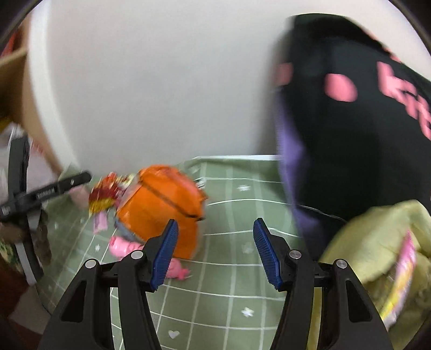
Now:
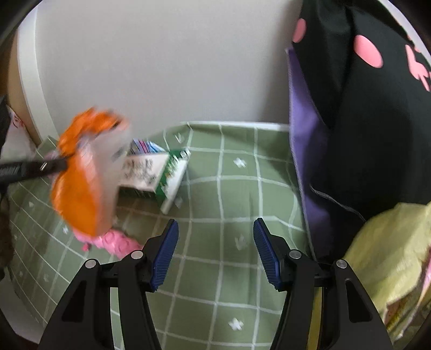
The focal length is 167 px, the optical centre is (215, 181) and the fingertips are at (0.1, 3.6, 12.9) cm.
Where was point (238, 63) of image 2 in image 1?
[236, 107]
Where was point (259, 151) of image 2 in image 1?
[260, 177]
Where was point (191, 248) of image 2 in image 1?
[208, 256]
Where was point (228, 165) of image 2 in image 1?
[234, 189]
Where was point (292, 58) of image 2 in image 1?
[280, 99]
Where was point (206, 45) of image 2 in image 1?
[208, 91]
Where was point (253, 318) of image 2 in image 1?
[261, 307]
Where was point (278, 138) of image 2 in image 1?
[275, 167]
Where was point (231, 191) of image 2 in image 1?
[237, 209]
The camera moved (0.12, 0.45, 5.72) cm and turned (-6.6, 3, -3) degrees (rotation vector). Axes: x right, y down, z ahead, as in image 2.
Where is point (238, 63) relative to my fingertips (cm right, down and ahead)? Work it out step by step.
In image 1: (236, 107)
Lens distortion: too large to triangulate
Depth ≈ 18.5 cm
Right of the camera ≈ 3.1 cm
Down from the camera ≈ -16.0 cm
Offset = (right, down, depth) - fingertips = (3.1, -16.0, 18.5) - (0.1, 3.6, 12.9) = (3.0, -19.6, 5.6) cm
Between the fingers? no
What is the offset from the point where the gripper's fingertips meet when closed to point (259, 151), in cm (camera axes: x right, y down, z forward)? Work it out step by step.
In image 1: (260, 177)
Lens distortion: small
Corrected for the turn = (260, 177) rotated by (6.6, -3, 3) degrees = (252, 160)
Disparity in y = 160 - 151 = 9 px, too small to triangulate
Depth ≈ 21.9 cm
Right of the camera ≈ 6.0 cm
Down from the camera ≈ -4.1 cm
Offset = (right, down, depth) - fingertips = (6.0, -4.1, 21.9) - (0.1, 3.6, 12.9) = (5.9, -7.7, 9.0) cm
Between the fingers? no
